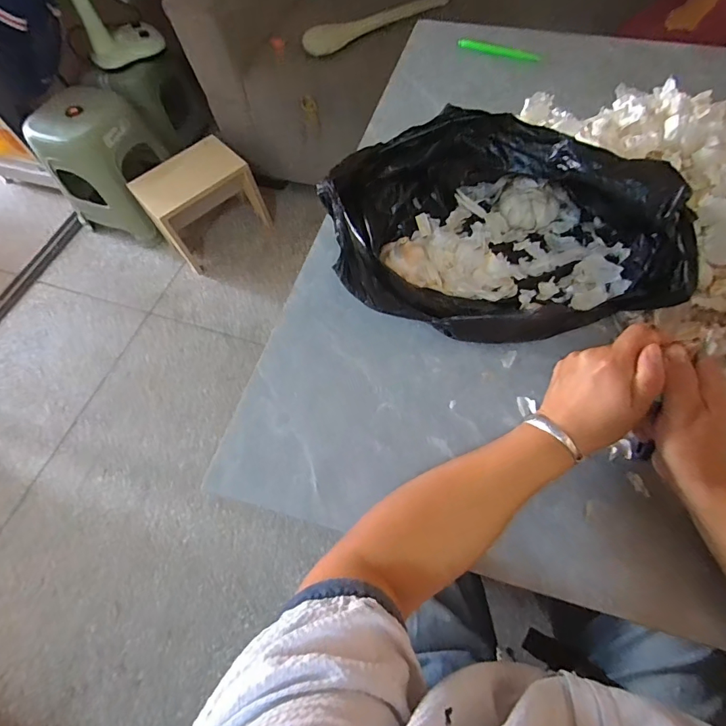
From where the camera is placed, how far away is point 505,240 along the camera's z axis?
0.51 m

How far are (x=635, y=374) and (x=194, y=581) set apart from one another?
3.595 ft

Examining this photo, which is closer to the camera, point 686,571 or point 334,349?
point 686,571

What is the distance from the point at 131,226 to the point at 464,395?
1503 mm

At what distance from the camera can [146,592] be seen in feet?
3.58

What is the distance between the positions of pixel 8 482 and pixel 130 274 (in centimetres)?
70.1

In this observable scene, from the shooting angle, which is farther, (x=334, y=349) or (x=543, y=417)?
(x=334, y=349)

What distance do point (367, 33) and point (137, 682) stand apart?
173.2 cm

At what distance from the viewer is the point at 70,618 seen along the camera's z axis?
3.545 ft

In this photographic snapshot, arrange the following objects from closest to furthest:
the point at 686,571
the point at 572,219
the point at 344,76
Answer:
the point at 686,571, the point at 572,219, the point at 344,76

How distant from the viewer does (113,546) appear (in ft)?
3.75

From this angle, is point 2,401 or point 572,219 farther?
point 2,401

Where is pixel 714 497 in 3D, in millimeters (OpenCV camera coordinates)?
(262, 100, 315)

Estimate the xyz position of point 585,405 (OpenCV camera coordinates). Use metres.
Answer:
(0.175, 0.033, 0.338)

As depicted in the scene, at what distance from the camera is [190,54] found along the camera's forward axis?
52.37 inches

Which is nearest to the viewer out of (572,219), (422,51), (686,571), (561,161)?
(686,571)

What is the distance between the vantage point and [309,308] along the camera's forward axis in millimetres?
511

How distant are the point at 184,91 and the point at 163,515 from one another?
5.073 feet

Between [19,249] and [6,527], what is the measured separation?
3.285 feet

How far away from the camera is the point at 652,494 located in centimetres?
37.4

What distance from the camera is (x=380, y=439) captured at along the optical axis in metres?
0.44

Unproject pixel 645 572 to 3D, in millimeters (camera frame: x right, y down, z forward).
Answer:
(233, 172, 353)

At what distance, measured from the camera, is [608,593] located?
352 mm
